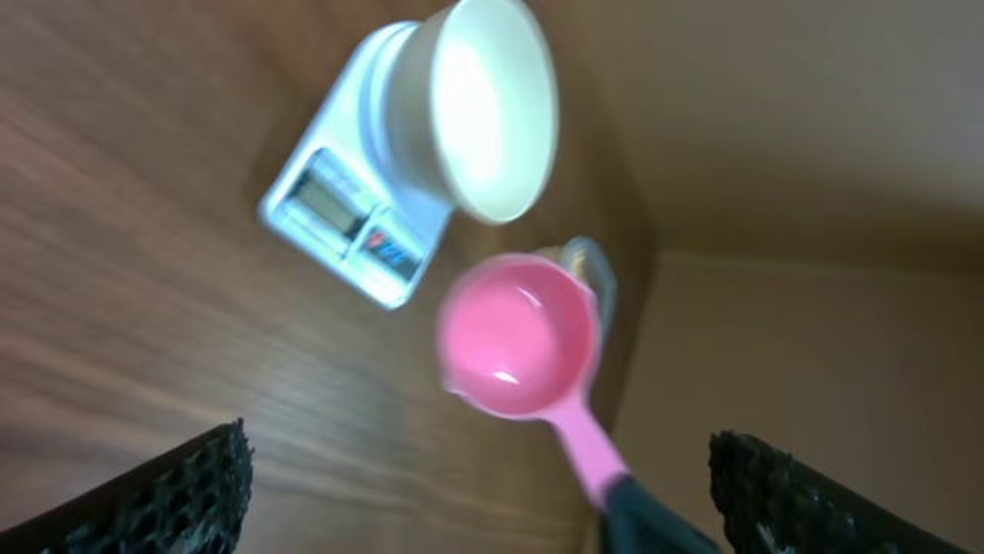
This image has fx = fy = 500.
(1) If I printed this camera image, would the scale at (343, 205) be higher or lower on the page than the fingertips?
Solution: The scale at (343, 205) is higher in the camera image.
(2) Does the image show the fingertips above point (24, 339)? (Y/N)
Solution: N.
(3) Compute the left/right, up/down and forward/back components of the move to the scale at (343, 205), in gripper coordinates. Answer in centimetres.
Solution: In the gripper frame, the offset from the fingertips to the scale at (343, 205) is 10.8 centimeters left, 4.0 centimeters down and 27.8 centimeters forward.
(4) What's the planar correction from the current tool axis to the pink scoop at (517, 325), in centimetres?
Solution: Move the gripper 1.3 centimeters right and 6.3 centimeters down.
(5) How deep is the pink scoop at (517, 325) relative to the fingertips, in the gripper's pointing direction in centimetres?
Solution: The pink scoop: 15.0 centimeters.
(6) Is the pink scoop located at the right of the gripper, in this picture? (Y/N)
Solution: Y
